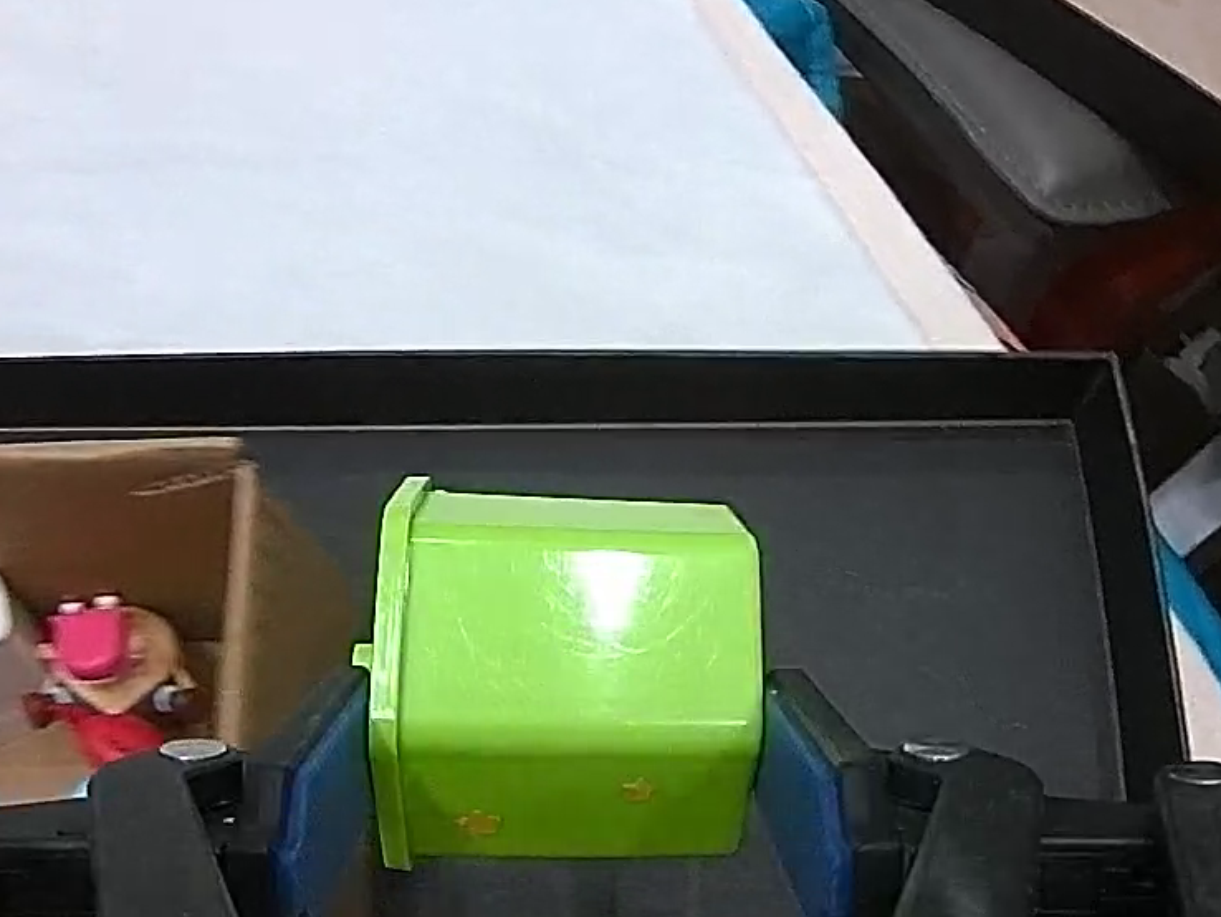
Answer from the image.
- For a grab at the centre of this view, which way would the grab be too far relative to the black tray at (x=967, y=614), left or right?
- left
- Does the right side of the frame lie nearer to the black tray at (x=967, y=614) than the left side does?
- yes
